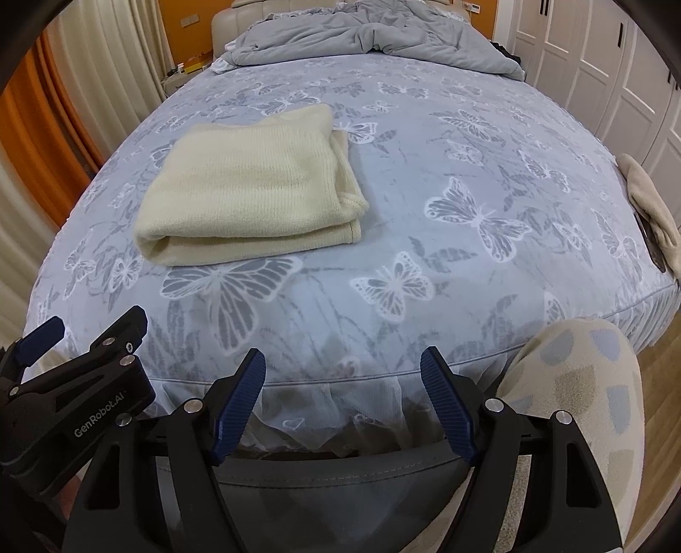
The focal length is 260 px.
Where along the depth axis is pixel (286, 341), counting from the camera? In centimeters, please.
21.8
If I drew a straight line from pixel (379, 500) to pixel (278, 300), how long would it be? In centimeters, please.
18.7
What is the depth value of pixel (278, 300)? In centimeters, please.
23.4
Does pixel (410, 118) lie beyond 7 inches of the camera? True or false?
True.
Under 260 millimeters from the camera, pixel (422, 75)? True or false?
False.
